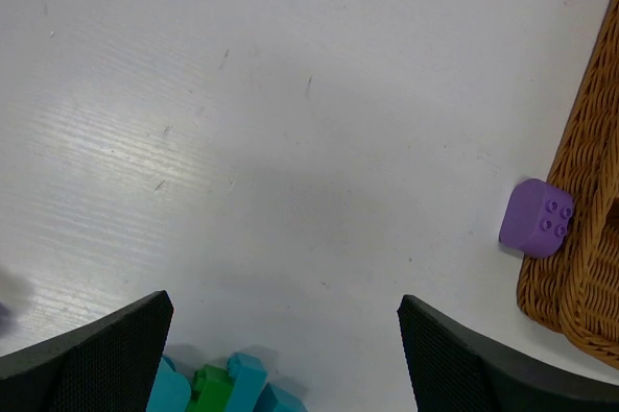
Based on the image, should the gripper go right or left to steer clear of the wicker tray @ (x=577, y=291)? Return JSON.
Answer: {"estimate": "left"}
Which direction should the gripper move sideways to give the purple lego @ (x=541, y=210) a wide berth? Return JSON.
Answer: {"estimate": "left"}
If the wicker tray @ (x=577, y=291) were slid to the purple lego @ (x=541, y=210), which way would it move in the image, down or up? Return JSON.
Answer: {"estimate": "up"}
